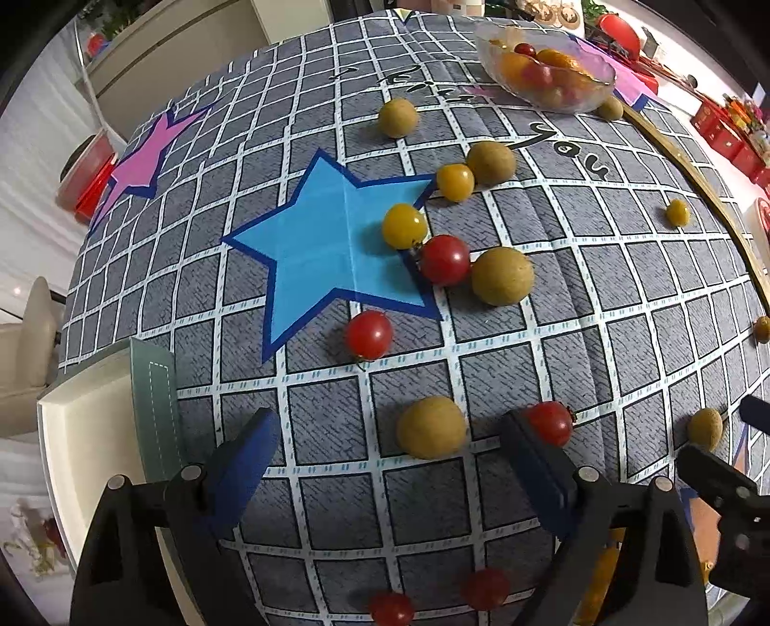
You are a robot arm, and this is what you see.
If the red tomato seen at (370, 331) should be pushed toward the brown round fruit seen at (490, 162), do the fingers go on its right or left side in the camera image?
Left

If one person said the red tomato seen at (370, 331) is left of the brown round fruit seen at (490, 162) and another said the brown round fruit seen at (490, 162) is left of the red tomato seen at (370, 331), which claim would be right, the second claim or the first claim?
The first claim

